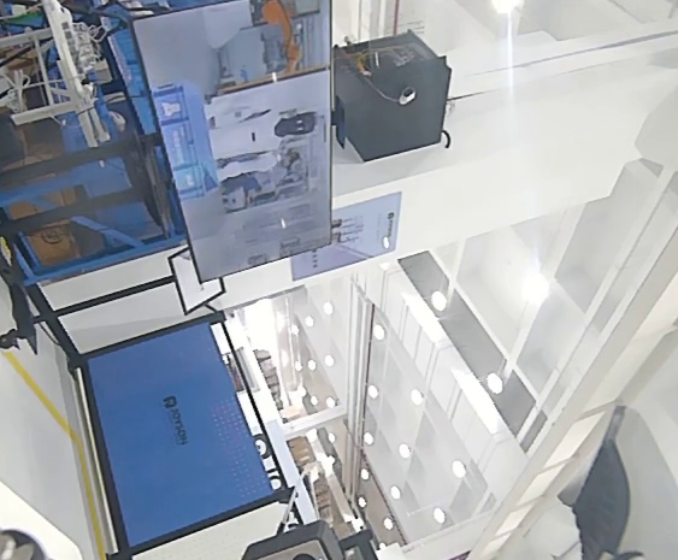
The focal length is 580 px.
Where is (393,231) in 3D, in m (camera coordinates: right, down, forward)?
(0.374, -0.323, 4.128)

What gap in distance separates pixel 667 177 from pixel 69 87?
4209mm

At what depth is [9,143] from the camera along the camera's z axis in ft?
8.531

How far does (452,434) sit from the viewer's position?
6.291m

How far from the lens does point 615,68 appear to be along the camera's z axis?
422.8 cm

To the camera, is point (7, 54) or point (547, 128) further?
point (547, 128)

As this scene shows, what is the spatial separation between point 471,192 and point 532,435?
2875 mm

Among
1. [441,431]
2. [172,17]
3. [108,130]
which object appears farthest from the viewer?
[441,431]

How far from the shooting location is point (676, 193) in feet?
15.140

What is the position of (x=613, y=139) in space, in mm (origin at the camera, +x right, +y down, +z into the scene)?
(1989, -1010, 4394)

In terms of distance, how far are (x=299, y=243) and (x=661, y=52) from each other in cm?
293.5

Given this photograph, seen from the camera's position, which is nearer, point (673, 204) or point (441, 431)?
point (673, 204)

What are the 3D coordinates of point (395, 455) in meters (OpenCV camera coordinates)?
(0.667, 2.043, 6.546)

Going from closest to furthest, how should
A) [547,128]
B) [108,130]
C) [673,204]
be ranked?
1. [108,130]
2. [547,128]
3. [673,204]

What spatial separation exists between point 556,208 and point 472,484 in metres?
3.254

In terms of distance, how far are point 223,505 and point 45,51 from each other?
8.880ft

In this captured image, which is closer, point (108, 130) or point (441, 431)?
point (108, 130)

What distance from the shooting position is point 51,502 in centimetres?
261.8

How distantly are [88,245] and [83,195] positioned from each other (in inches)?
16.45

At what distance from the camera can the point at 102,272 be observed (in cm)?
380.4

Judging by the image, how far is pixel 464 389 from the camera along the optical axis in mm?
6060

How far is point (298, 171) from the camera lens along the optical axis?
3084 millimetres

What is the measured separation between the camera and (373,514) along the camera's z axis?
6133mm
